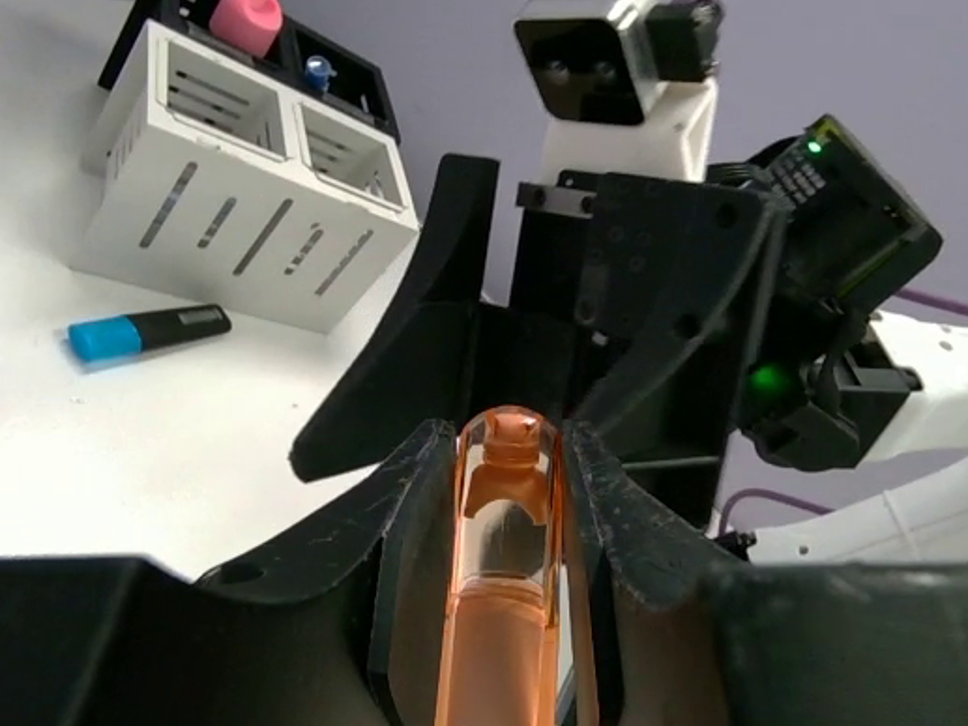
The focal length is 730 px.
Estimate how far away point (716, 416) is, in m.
0.21
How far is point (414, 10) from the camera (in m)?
0.77
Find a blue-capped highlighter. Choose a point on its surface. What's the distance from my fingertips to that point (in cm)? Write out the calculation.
Where the fingertips would meet: at (508, 435), depth: about 14.9 cm
Blue-capped highlighter: at (117, 335), depth: about 43.7 cm
Ahead = object depth - fingertip depth = 43.7 - 14.9 = 28.8 cm
Right of the fingertips: about -24.7 cm
Down from the fingertips: about -2.8 cm
Total distance = sqrt(ahead^2 + right^2 + down^2) = sqrt(28.8^2 + (-24.7)^2 + (-2.8)^2) = 38.0 cm
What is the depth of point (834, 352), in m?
0.30
